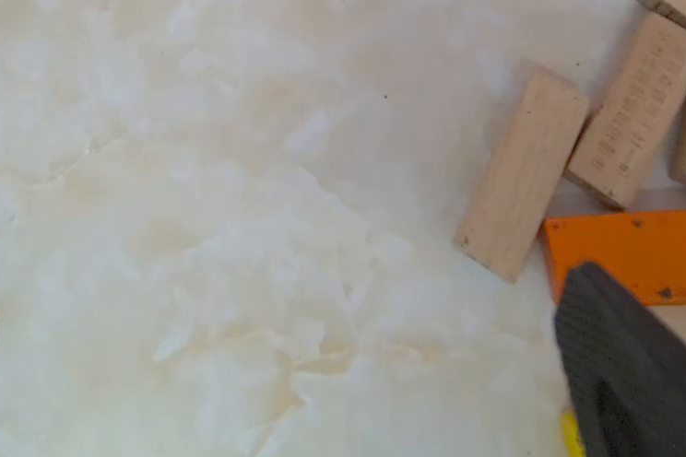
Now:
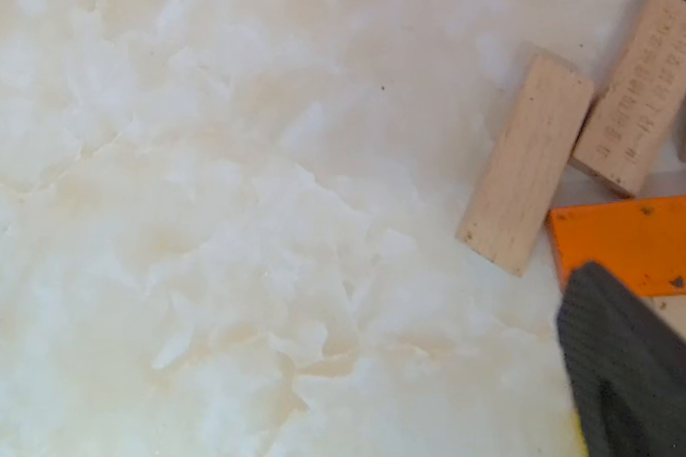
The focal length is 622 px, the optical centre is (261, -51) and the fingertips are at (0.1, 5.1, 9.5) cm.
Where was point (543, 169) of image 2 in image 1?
[538, 180]
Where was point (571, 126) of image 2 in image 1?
[566, 140]
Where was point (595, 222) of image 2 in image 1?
[587, 233]
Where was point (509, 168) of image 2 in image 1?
[506, 178]
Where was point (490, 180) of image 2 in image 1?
[487, 188]
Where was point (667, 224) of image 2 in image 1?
[655, 237]
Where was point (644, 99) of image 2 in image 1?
[636, 117]
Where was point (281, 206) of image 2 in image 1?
[284, 207]
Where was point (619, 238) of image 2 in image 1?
[609, 249]
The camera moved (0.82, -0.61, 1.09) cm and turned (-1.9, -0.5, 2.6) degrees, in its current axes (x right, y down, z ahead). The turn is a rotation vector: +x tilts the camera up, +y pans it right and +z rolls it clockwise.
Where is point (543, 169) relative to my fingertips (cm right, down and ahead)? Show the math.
Same point in image 1: (538, 180)
Lens distortion: small
With the camera's turn undone = (538, 180) rotated by (1.9, 0.5, -2.6) degrees = (551, 145)
Shift in y = 145 − 169 = -24 px
Pixels from centre = 145 − (-51) = 196 px
Depth = (focal length × move down − pixels from centre × move ahead) ÷ shift = (622 × (-0.61) − 196 × 1.09) ÷ (-24) = (-379.42 − 213.64) ÷ (-24) = -593.06 ÷ (-24) = 24.7 cm
Right of the camera ≈ 11.2 cm
Down from the camera ≈ 8.2 cm
Offset = (right, down, depth) − fingertips = (11.2, 8.2, 24.7) − (0.1, 5.1, 9.5) = (11.1, 3.1, 15.2) cm
If I closed now, would that point be between the fingertips? no
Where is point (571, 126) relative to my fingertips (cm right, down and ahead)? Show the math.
Same point in image 1: (566, 140)
Lens distortion: small
With the camera's turn undone = (566, 140) rotated by (1.9, 0.5, -2.6) degrees = (578, 104)
Shift in y = 104 − 126 = -22 px
Pixels from centre = 104 − (-51) = 155 px
Depth = (focal length × move down − pixels from centre × move ahead) ÷ shift = (622 × (-0.61) − 155 × 1.09) ÷ (-22) = (-379.42 − 168.95) ÷ (-22) = -548.37 ÷ (-22) = 24.9 cm
Right of the camera ≈ 12.4 cm
Down from the camera ≈ 6.6 cm
Offset = (right, down, depth) − fingertips = (12.4, 6.6, 24.9) − (0.1, 5.1, 9.5) = (12.3, 1.5, 15.4) cm
If I closed now, would that point be between the fingertips? no
